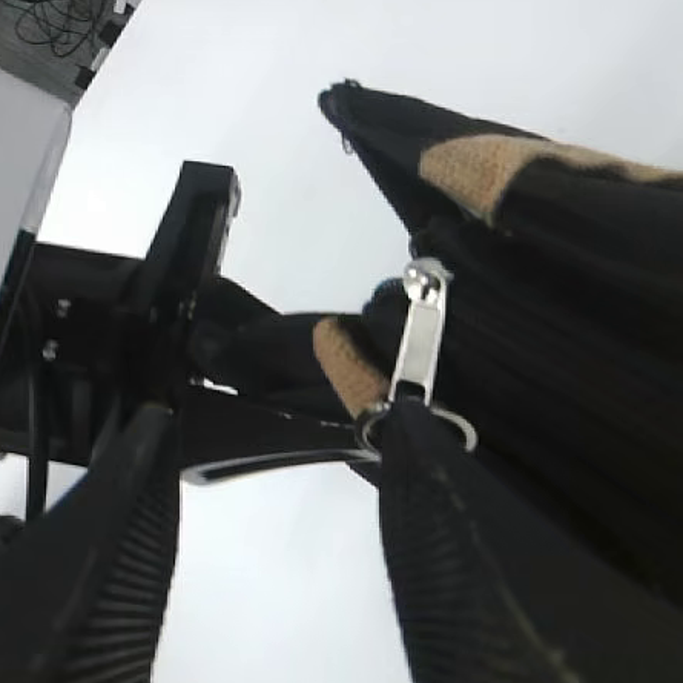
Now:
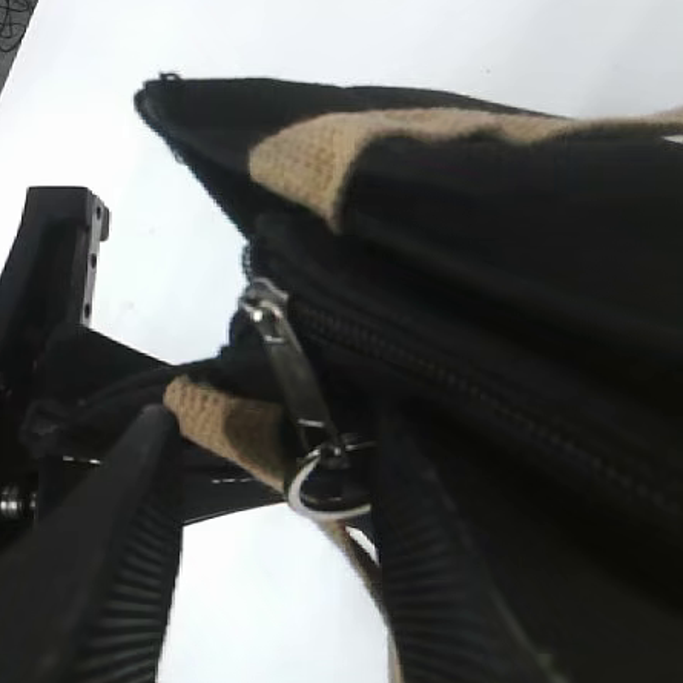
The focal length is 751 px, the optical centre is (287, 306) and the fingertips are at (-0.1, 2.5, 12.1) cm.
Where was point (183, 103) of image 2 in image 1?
[362, 106]
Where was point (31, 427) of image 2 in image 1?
[199, 344]
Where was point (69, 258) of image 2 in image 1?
[209, 225]
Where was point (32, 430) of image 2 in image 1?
[200, 346]
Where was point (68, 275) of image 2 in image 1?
[207, 239]
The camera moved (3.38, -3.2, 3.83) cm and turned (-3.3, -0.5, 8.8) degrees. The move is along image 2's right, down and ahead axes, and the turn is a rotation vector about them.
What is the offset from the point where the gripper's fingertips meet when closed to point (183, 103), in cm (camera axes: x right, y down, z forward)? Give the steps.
Same point in image 1: (362, 106)
Lens distortion: small
Without the rotation = (362, 106) rotated by (3.3, 0.5, -8.8) degrees = (335, 49)
Disparity in x = 335 - 183 = 152 px
Pixels from centre = 335 - 287 = 48 px
Depth = (focal length * move right - pixels from centre * move ahead) / disparity = (751 * 3.38 - 48 * 3.83) / 152 = (2538.38 - 183.84) / 152 = 2354.54 / 152 = 15.5 cm
Right of the camera = (x - centre x) * depth / focal length = (183 - 287) * 15.5 / 751 = -2.1 cm
Down from the camera = (y - centre y) * depth / focal length = (103 - 306) * 15.5 / 751 = -4.2 cm
Offset = (right, down, depth) - fingertips = (-2.1, -4.2, 15.5) - (-0.1, 2.5, 12.1) = (-2.0, -6.7, 3.4) cm
Would the fingertips close on that exact spot? no
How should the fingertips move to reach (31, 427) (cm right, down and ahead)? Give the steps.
Same point in image 1: (199, 344)
Lens distortion: small
Without the rotation = (199, 344) rotated by (3.3, 0.5, -8.8) degrees = (209, 313)
Disparity in x = 209 - 31 = 178 px
Pixels from centre = 209 - 287 = -78 px
Depth = (focal length * move right - pixels from centre * move ahead) / disparity = (751 * 3.38 - (-78) * 3.83) / 178 = (2538.38 - (-298.74)) / 178 = 2837.12 / 178 = 15.9 cm
Right of the camera = (x - centre x) * depth / focal length = (31 - 287) * 15.9 / 751 = -5.4 cm
Down from the camera = (y - centre y) * depth / focal length = (427 - 306) * 15.9 / 751 = 2.6 cm
Offset = (right, down, depth) - fingertips = (-5.4, 2.6, 15.9) - (-0.1, 2.5, 12.1) = (-5.3, 0.1, 3.8) cm
Would the fingertips close on that exact spot? no
